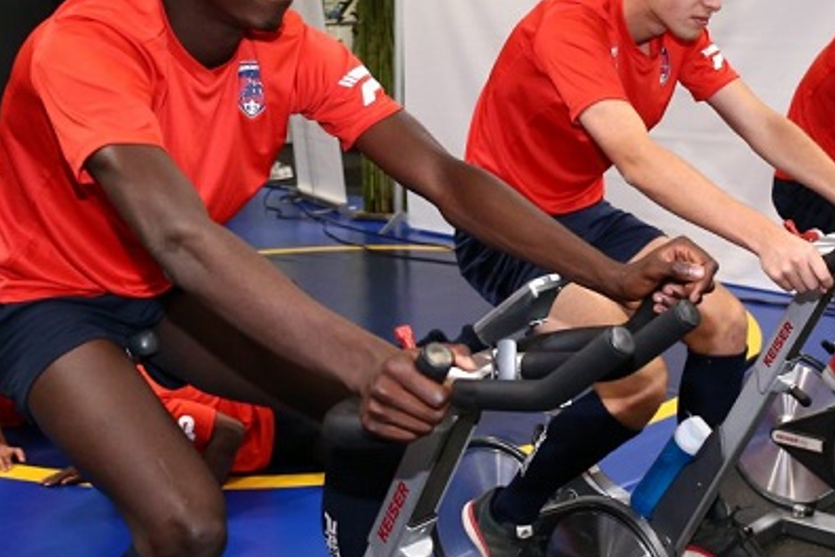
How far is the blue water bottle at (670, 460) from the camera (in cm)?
256.6
